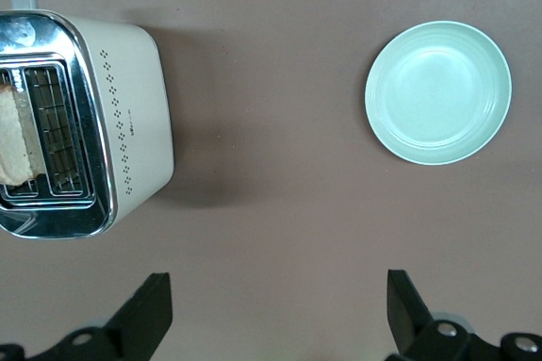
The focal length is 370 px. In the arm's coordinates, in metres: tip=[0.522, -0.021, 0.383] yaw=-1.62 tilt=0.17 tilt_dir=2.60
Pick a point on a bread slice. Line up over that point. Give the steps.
Bread slice: at (17, 171)
Going straight down, the gripper lands at: (319, 120)
Error right in the picture ≈ -0.304 m
Error up in the picture ≈ -0.013 m
Picture right, in the arm's axes = (cos(yaw), sin(yaw)) = (cos(-1.62), sin(-1.62)) = (-0.049, -0.999)
Picture up, in the arm's axes = (-sin(yaw), cos(yaw)) = (0.999, -0.049)
Move = error right × picture right + error up × picture up = -0.304 × (-0.049, -0.999) + (-0.013) × (0.999, -0.049) = (0.002, 0.304) m
New position = tip + move = (0.522, -0.021) + (0.002, 0.304) = (0.524, 0.283) m
Distance to move = √(0.002² + 0.304²) = 0.304 m
Already lined up (within 0.02 m)? 0.304 ≥ 0.02, so no
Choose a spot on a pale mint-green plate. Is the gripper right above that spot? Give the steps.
Pale mint-green plate: at (438, 90)
Going straight down, the gripper lands at: (319, 120)
Error right in the picture ≈ 0.171 m
Error up in the picture ≈ 0.042 m
Picture right, in the arm's axes = (cos(yaw), sin(yaw)) = (cos(-1.62), sin(-1.62)) = (-0.049, -0.999)
Picture up, in the arm's axes = (-sin(yaw), cos(yaw)) = (0.999, -0.049)
Move = error right × picture right + error up × picture up = 0.171 × (-0.049, -0.999) + 0.042 × (0.999, -0.049) = (0.034, -0.173) m
New position = tip + move = (0.522, -0.021) + (0.034, -0.173) = (0.556, -0.194) m
Distance to move = √(0.034² + (-0.173)²) = 0.176 m
Lined up (within 0.02 m)? 0.176 ≥ 0.02, so no
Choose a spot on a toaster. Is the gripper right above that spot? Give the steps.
Toaster: at (85, 76)
Going straight down, the gripper lands at: (319, 120)
Error right in the picture ≈ -0.229 m
Error up in the picture ≈ 0.081 m
Picture right, in the arm's axes = (cos(yaw), sin(yaw)) = (cos(-1.62), sin(-1.62)) = (-0.049, -0.999)
Picture up, in the arm's axes = (-sin(yaw), cos(yaw)) = (0.999, -0.049)
Move = error right × picture right + error up × picture up = -0.229 × (-0.049, -0.999) + 0.081 × (0.999, -0.049) = (0.092, 0.225) m
New position = tip + move = (0.522, -0.021) + (0.092, 0.225) = (0.614, 0.204) m
Distance to move = √(0.092² + 0.225²) = 0.243 m
Lined up (within 0.02 m)? 0.243 ≥ 0.02, so no
